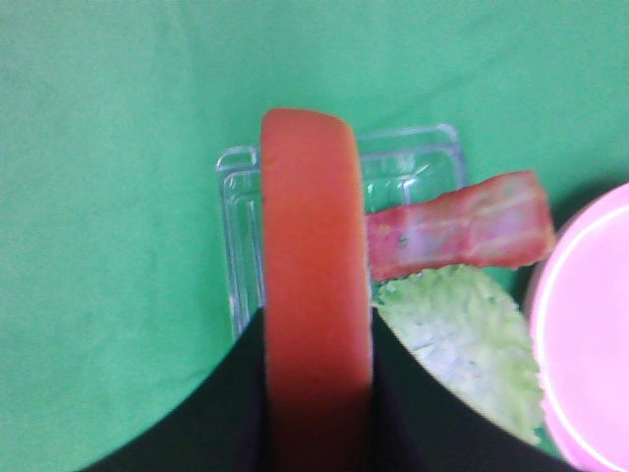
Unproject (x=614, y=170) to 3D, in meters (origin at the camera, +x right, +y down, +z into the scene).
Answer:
(0.207, -0.030, 0.336)

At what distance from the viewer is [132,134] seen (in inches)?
11.24

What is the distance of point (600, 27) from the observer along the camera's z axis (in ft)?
1.11

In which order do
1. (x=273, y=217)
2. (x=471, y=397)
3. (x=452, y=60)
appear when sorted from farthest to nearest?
(x=452, y=60) → (x=471, y=397) → (x=273, y=217)

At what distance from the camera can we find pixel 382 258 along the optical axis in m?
0.30

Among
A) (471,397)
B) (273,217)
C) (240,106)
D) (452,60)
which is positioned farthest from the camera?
(452,60)

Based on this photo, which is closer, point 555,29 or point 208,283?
point 208,283

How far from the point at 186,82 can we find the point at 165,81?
0.039 ft

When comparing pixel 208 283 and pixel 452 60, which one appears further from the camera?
pixel 452 60

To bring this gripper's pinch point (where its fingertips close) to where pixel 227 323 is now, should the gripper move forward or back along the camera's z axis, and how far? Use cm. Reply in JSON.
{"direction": "forward", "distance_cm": 16.7}

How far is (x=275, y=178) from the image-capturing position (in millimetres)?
84

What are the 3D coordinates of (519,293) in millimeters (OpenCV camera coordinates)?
(132, 50, 312)

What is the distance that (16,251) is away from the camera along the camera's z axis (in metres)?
0.27

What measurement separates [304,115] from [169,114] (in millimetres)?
219

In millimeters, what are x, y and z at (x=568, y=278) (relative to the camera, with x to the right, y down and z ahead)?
(164, 41, 313)

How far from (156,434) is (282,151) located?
4.8 centimetres

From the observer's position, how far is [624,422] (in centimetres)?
31.7

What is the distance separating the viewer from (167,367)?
28.1 cm

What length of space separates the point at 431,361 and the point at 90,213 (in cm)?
21.7

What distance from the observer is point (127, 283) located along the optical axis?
0.28m

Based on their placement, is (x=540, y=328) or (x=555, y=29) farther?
(x=555, y=29)

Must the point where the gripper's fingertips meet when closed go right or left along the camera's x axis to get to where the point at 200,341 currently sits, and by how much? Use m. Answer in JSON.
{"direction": "left", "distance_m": 0.066}

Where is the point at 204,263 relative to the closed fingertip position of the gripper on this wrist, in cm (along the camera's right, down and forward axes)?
(-6.4, -0.3, 16.7)

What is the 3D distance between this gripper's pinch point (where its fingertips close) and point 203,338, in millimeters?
181

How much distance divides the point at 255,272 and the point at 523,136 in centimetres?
19.9

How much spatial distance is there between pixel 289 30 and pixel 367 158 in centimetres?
9.3

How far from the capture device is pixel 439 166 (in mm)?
313
